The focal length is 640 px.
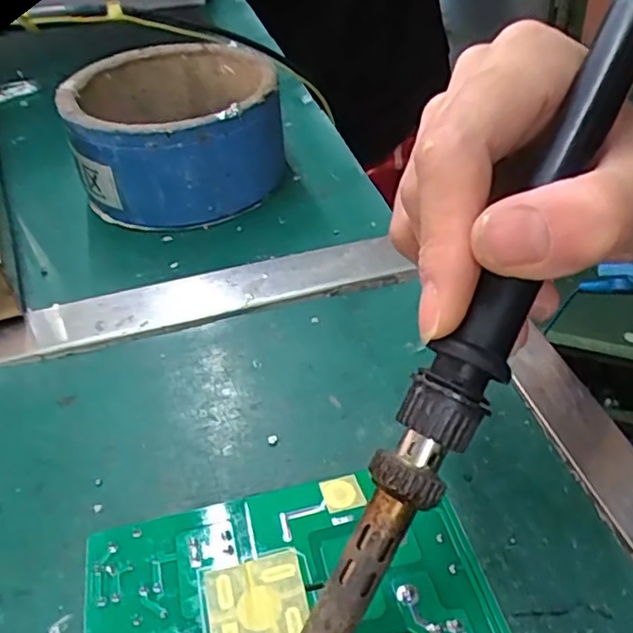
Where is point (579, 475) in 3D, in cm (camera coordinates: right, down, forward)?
(9.3, 5.6, 22.6)

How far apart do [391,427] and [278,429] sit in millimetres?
45

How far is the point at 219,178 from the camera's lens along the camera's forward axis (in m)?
0.342

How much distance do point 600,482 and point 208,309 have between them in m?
0.182

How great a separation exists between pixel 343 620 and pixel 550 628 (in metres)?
0.078

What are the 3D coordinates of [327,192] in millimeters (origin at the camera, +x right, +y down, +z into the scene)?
(6, -75, 385)

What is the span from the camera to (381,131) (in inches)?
45.42

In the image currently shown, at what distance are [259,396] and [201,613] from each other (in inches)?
4.05

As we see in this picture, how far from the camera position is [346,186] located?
15.19 inches

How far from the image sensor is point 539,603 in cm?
20.0

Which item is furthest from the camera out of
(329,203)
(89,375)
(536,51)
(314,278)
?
(329,203)

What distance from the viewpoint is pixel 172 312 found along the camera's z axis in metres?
0.303

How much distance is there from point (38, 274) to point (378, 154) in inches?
36.42

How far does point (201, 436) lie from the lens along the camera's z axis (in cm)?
25.5

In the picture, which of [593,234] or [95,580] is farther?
[95,580]

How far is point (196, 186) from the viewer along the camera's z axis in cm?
34.1

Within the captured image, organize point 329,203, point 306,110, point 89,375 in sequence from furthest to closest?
point 306,110 > point 329,203 > point 89,375

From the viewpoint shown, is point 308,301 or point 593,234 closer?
point 593,234

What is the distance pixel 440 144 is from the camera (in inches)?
5.98

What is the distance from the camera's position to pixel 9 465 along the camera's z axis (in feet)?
0.825

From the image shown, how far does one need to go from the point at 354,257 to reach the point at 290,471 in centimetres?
12.6

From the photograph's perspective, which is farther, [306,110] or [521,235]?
[306,110]

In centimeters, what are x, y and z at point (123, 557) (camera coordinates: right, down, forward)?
(-5.9, 7.3, 19.4)
